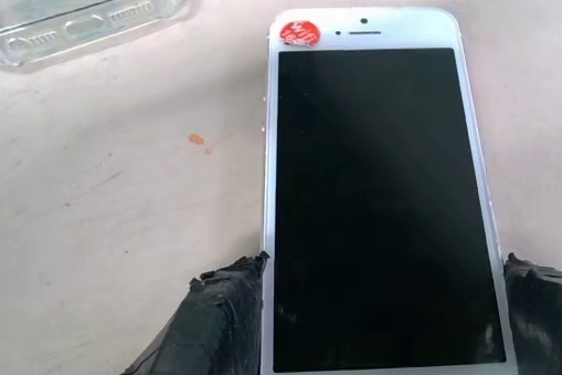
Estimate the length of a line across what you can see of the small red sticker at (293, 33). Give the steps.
Physical span ≈ 1.2 cm
Opposite edges: (279, 33), (320, 33)
Apparent span = 320 - 279 = 41 px
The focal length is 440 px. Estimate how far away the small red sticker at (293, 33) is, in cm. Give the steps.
Depth = focal length × physical span / apparent span = 440 × 1.2 / 41 = 12.9 cm
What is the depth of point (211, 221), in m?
0.119
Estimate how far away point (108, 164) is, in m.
0.126
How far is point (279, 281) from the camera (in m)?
0.100
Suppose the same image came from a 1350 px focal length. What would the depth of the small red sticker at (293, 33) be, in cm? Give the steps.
Depth = focal length × physical span / apparent span = 1350 × 1.2 / 41 = 39.5 cm
